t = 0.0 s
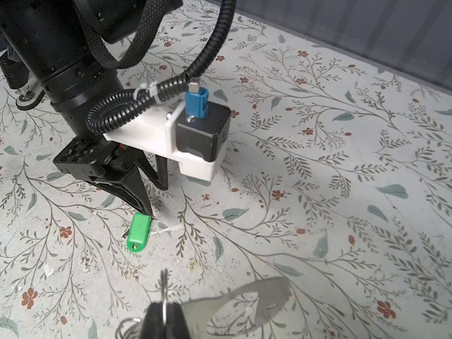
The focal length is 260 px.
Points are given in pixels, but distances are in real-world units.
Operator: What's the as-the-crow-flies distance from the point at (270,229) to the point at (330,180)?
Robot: 10.4 cm
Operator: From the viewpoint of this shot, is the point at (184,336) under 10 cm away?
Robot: yep
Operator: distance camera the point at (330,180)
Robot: 36.6 cm
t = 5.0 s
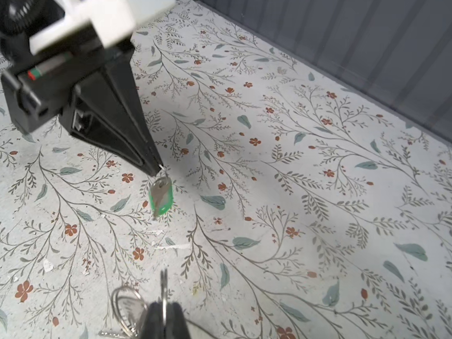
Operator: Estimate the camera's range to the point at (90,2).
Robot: 10.1 cm
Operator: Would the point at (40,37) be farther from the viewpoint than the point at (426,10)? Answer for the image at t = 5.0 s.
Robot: nope
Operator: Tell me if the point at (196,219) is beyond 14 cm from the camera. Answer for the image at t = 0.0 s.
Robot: yep
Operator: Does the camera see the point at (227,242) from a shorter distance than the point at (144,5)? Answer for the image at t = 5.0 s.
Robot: nope
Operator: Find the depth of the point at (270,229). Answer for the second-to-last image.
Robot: 32.0 cm
